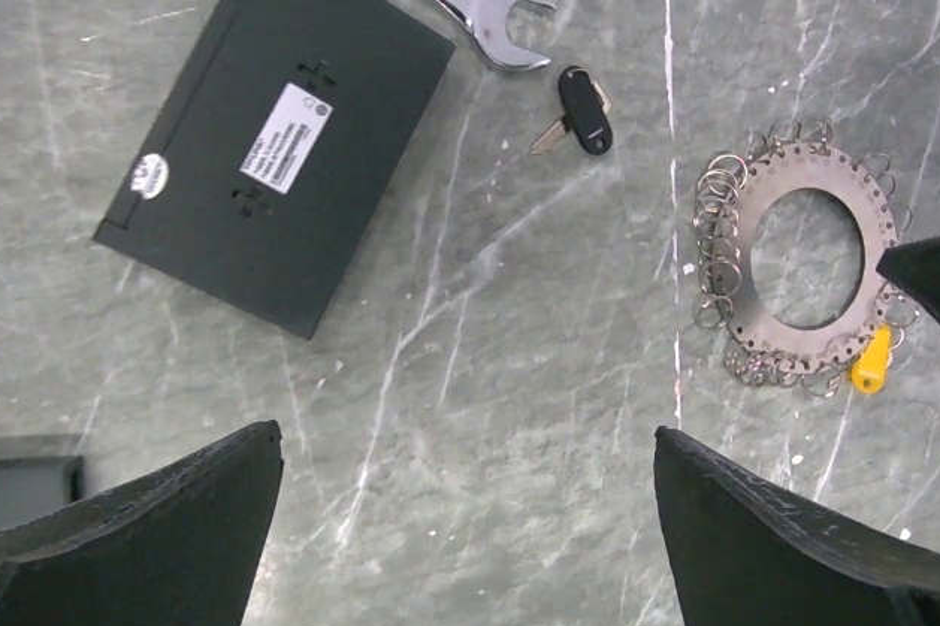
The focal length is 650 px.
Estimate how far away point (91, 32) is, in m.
0.288
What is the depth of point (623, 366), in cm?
36.8
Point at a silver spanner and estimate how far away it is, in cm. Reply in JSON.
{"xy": [495, 44], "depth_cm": 33.0}
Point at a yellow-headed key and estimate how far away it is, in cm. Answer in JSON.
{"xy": [869, 369], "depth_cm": 40.8}
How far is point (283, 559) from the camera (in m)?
0.324
